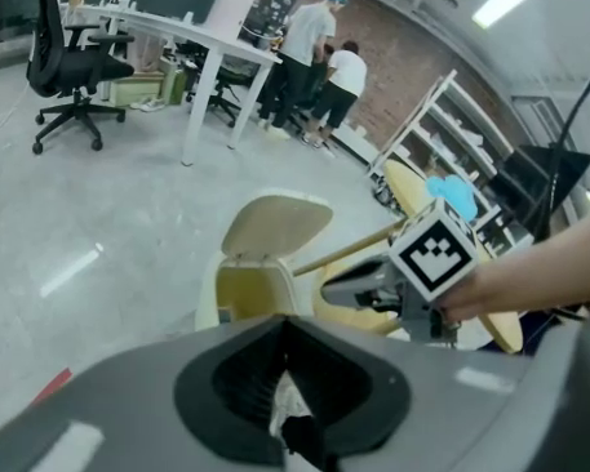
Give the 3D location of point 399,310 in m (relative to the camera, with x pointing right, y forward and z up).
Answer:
(0.135, 0.232, -0.097)

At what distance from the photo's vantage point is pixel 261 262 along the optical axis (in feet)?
1.583

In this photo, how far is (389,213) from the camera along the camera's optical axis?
241.0cm

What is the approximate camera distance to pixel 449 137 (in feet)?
8.310

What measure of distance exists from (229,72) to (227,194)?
118.5 centimetres

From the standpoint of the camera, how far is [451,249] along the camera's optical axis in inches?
6.02

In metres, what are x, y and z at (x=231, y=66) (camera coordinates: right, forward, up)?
(-0.594, 1.420, 1.636)

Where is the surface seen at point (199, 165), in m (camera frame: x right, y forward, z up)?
(-0.625, 1.136, 0.457)

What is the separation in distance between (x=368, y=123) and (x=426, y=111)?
99.6 centimetres

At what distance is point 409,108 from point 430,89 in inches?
19.11

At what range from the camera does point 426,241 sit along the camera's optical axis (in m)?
0.163

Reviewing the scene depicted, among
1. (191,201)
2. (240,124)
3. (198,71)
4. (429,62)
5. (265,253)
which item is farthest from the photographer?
(429,62)

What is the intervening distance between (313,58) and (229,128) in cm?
118.4

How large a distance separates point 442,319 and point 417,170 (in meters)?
3.129

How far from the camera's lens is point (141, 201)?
0.776 metres

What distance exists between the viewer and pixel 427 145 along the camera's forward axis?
8.846 ft

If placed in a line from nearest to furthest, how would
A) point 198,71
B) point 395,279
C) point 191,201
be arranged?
point 395,279 → point 191,201 → point 198,71

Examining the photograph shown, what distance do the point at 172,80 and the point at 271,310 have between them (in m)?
1.974

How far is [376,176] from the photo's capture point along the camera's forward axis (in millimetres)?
2993

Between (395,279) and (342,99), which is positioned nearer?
(395,279)

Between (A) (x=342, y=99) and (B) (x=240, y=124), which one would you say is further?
(A) (x=342, y=99)

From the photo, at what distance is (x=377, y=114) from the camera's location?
9.321ft

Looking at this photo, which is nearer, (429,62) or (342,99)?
(342,99)
